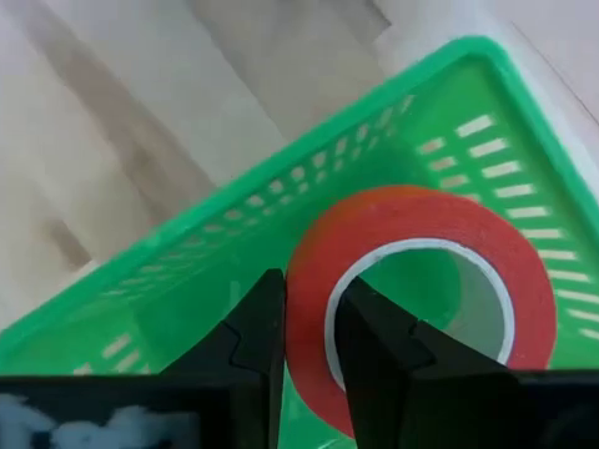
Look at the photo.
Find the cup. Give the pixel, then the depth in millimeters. No cup in view
Find the depth of the red tape roll at (418, 293). Report lengths in millimeters. Just the number. 157
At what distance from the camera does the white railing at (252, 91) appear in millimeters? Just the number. White railing not found
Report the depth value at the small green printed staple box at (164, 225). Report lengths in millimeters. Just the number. Not found
Find the green basket. Give the pixel, then the depth in millimeters. (204, 312), 153 mm
What's the range from the camera to the point at (195, 193) in millimeters? Just the number. 153
